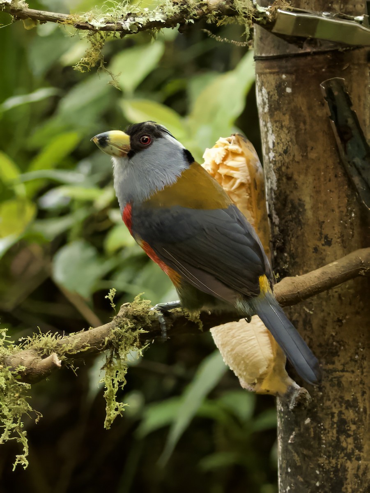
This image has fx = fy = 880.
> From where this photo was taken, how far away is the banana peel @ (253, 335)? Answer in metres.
0.535 metres
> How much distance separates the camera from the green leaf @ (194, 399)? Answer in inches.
30.8 inches
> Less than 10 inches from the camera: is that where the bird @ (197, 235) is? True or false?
false
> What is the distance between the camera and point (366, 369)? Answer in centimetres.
52.5 centimetres
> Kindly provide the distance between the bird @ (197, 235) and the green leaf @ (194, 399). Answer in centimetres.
29.1 centimetres
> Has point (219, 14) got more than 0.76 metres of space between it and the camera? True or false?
false
